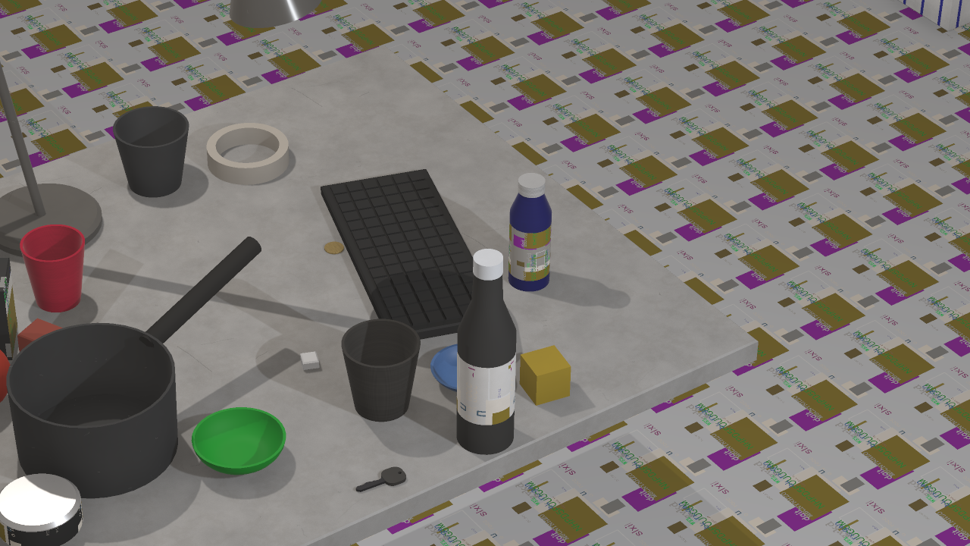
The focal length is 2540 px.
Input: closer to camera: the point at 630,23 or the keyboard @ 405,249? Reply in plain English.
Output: Out of the point at 630,23 and the keyboard @ 405,249, closest to the camera is the keyboard @ 405,249.
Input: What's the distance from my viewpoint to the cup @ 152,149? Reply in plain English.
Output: Seen from the camera, the cup @ 152,149 lies at a depth of 2.94 m.
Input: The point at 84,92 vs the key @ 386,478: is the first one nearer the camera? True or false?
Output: False.
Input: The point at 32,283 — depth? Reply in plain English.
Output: The point at 32,283 sits 2.80 m from the camera.
